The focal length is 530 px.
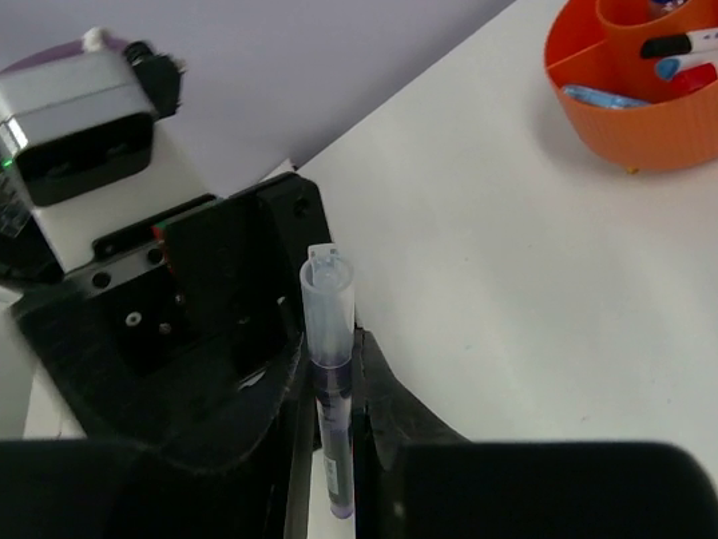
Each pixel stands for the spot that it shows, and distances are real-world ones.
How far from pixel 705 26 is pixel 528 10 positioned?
26.8 centimetres

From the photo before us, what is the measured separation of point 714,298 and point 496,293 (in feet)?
0.498

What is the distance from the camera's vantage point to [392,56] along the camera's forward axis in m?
0.632

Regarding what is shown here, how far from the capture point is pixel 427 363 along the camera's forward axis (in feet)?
1.474

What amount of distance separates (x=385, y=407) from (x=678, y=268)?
0.348 m

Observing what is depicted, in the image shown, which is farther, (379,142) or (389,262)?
(379,142)

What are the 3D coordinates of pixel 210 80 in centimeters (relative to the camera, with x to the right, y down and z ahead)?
(-17.2, -21.9, 61.1)

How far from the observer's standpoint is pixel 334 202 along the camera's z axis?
2.011 feet

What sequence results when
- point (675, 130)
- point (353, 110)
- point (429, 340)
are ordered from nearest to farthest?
1. point (675, 130)
2. point (429, 340)
3. point (353, 110)

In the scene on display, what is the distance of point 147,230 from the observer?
18.6 centimetres

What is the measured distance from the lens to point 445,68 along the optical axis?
59.6 centimetres

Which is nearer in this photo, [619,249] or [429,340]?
[619,249]

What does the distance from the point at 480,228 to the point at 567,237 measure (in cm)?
7.9

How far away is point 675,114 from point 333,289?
0.306 meters

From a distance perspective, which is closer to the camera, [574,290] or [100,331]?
[100,331]

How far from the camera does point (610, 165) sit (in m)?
0.426

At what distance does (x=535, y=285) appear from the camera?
420mm

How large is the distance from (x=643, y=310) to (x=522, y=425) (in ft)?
0.382

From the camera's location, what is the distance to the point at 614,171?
16.58 inches

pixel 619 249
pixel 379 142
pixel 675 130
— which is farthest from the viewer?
pixel 379 142

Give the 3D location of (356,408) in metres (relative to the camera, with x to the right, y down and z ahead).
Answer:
(0.000, 0.024, 0.090)

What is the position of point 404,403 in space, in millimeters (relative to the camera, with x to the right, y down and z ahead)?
(8, 23, 91)

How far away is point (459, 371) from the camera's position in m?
0.428
